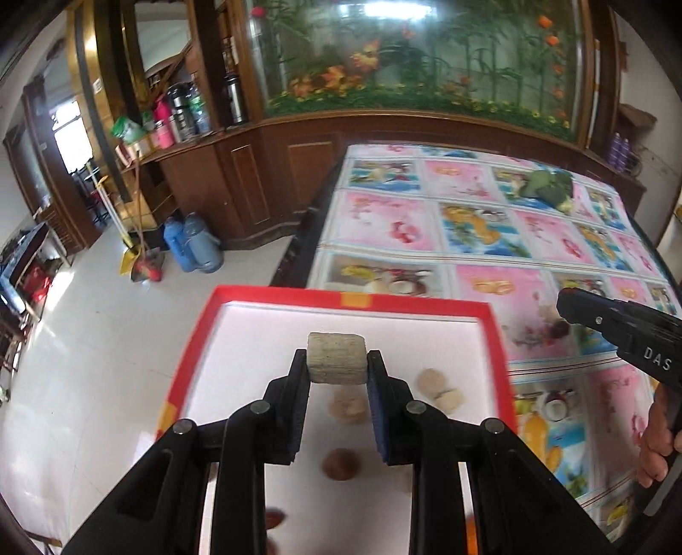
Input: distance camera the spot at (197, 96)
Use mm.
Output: I'd estimate 1019 mm.
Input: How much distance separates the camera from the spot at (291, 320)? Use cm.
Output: The camera is 23.9 cm from the spot at (291, 320).
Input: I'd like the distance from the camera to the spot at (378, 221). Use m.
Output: Roughly 0.350 m.
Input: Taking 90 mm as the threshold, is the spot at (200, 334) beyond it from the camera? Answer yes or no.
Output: Yes.
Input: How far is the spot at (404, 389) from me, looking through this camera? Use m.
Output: It's roughly 0.088 m from the lens.
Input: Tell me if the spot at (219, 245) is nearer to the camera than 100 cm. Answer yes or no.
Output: No.
